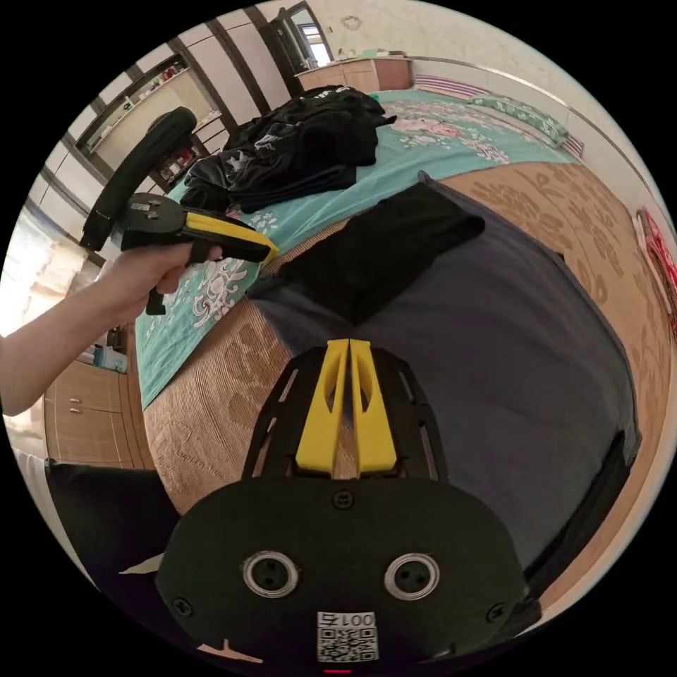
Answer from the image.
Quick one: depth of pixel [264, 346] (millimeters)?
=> Somewhere near 213 millimeters.
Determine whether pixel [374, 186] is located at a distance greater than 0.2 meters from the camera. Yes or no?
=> yes
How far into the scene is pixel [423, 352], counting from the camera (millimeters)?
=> 174 millimeters or so.
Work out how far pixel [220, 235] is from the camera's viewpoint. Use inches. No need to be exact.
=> 6 inches from the camera.
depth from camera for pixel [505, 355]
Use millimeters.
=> Around 155 millimeters.
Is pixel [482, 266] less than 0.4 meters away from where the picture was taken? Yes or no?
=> yes
